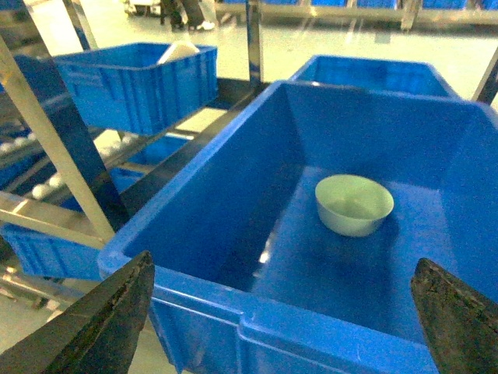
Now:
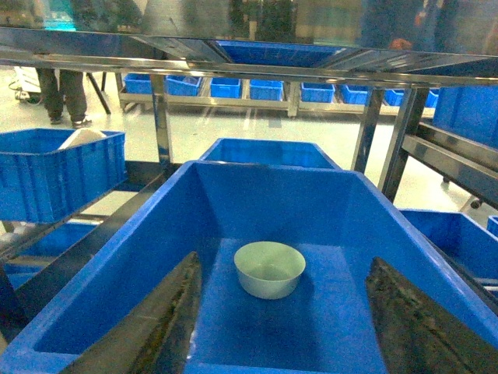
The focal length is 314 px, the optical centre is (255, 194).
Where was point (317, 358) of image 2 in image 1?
[389, 302]
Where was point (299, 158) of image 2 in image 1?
[407, 82]
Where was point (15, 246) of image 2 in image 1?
[124, 154]
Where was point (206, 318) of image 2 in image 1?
[281, 243]
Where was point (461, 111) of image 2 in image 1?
out of view
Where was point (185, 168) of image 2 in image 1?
[273, 89]
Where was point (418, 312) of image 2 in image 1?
on the gripper
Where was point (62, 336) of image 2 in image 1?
[147, 245]
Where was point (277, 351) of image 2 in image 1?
[347, 287]
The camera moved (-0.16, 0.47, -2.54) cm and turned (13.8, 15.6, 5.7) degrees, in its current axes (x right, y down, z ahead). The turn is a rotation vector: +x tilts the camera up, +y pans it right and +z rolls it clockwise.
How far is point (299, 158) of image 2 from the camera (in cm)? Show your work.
Same point in image 1: (407, 82)
Lens distortion: small
Without the rotation = (407, 82) rotated by (-13.8, -15.6, -5.7) degrees = (300, 159)
Shift in x = 300 − 299 = 1 px, too small to triangulate
Depth ≈ 103.7 cm
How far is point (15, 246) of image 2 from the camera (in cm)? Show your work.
Same point in image 1: (124, 154)
Lens distortion: small
Without the rotation = (124, 154) rotated by (-13.8, -15.6, -5.7) degrees = (6, 251)
Shift in x = 6 − 15 = -9 px, too small to triangulate
Depth ≈ 67.6 cm
